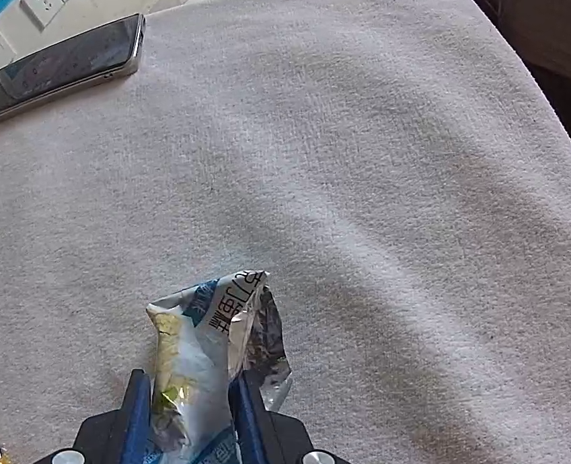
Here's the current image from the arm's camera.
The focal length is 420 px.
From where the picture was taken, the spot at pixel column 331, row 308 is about 16 cm away.
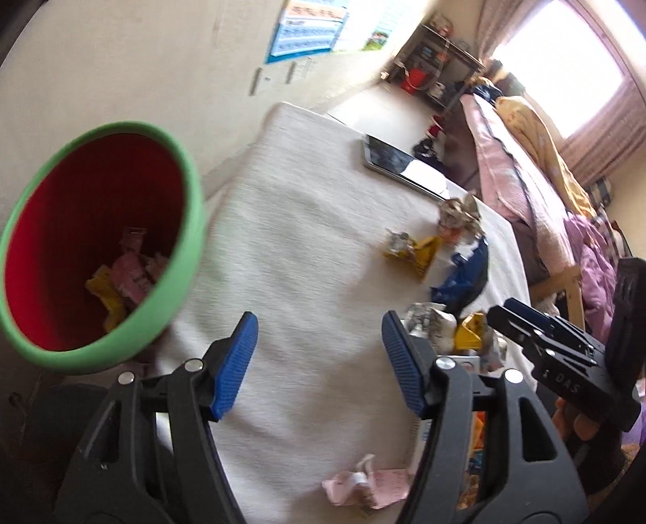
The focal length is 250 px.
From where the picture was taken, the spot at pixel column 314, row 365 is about 18 cm away.
